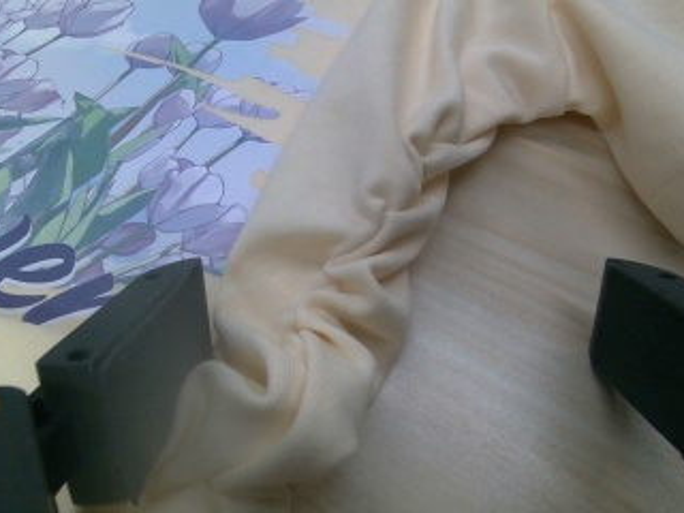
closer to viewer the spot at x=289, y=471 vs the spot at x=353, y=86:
spot at x=289, y=471
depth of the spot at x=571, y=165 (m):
0.118
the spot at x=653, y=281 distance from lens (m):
0.073
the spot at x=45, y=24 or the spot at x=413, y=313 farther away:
spot at x=45, y=24
